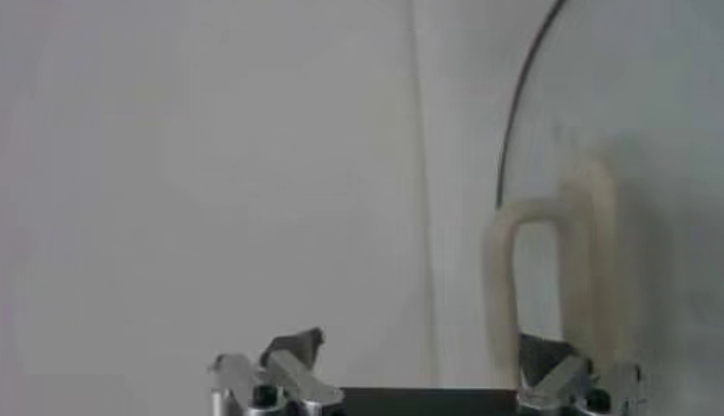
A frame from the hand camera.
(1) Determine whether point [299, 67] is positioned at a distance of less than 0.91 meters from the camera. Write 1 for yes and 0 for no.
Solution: 1
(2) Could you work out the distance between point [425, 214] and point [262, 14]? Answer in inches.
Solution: 10.0
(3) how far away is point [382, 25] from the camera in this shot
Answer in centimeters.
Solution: 51.3
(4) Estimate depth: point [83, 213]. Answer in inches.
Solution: 19.4
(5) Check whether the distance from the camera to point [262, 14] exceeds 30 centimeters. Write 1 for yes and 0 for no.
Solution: 1
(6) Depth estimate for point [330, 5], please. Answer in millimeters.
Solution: 507
